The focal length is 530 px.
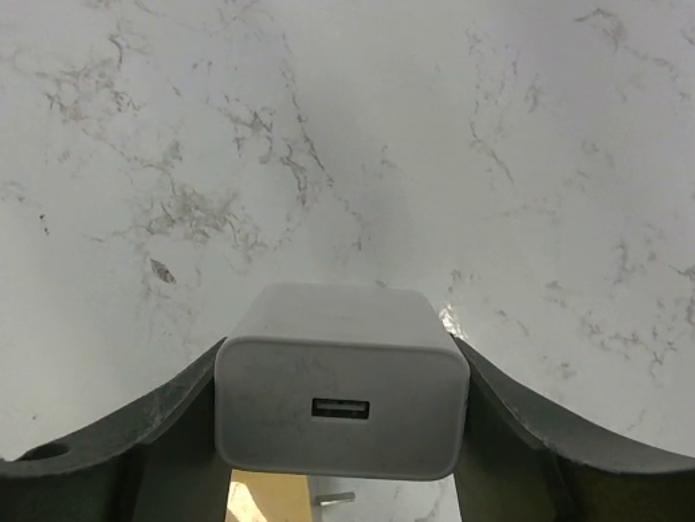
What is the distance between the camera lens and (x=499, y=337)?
21.4 centimetres

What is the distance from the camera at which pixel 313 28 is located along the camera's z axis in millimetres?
218

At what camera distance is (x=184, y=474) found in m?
0.091

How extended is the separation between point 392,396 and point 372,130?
5.39 inches

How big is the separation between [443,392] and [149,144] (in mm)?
172

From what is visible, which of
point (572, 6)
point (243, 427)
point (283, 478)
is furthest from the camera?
point (572, 6)

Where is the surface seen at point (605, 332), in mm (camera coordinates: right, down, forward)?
(106, 29, 212)

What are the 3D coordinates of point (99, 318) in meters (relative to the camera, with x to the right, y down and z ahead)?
(-0.106, 0.025, 0.222)

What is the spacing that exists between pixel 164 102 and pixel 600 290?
0.196m

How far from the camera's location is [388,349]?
105 millimetres

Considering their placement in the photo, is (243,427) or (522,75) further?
(522,75)

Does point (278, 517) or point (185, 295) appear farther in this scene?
point (185, 295)

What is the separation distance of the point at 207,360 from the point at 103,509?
2.46 inches

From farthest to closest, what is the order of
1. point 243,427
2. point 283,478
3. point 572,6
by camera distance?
point 572,6, point 283,478, point 243,427

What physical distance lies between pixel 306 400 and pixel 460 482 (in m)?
0.044

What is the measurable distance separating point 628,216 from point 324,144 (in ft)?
0.418

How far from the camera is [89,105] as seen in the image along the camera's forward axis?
0.730 ft

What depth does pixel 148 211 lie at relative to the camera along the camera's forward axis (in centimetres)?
22.1

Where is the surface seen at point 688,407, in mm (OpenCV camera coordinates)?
(140, 60, 210)

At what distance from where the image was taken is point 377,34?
21.7 cm

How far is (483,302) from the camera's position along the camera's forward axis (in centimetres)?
21.4

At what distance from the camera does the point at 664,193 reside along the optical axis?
211mm

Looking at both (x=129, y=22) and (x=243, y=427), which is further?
(x=129, y=22)
